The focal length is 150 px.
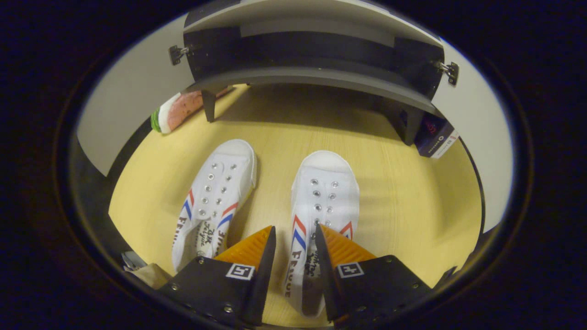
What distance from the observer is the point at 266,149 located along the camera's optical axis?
9.45 inches

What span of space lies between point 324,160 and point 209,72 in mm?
320

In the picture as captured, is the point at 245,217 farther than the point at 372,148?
No

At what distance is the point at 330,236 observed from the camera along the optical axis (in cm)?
11.6

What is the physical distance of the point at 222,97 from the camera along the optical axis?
0.371m

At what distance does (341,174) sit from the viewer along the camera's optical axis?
174mm

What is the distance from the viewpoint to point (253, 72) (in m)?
0.188

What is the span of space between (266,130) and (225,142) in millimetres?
92

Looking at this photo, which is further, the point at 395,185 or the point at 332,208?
the point at 395,185

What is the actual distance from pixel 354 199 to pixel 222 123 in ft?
1.005

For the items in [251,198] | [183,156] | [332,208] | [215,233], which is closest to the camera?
[215,233]

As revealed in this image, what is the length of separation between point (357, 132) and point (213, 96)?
12.28 inches

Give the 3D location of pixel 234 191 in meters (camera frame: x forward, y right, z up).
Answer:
(0.156, -0.068, -0.029)

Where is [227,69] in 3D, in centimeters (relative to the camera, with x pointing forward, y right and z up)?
(22.5, -14.4, 24.4)

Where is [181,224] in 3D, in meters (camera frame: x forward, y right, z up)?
(0.117, -0.126, -0.071)

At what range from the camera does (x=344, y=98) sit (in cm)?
35.0

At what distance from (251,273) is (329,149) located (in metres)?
0.222

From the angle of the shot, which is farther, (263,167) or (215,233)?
(263,167)

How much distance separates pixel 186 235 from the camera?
112mm

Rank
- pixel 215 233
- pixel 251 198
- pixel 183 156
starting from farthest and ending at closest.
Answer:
pixel 183 156, pixel 251 198, pixel 215 233

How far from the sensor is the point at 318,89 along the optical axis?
0.382 metres

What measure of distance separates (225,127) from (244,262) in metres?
0.287

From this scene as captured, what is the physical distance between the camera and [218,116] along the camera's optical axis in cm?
30.7
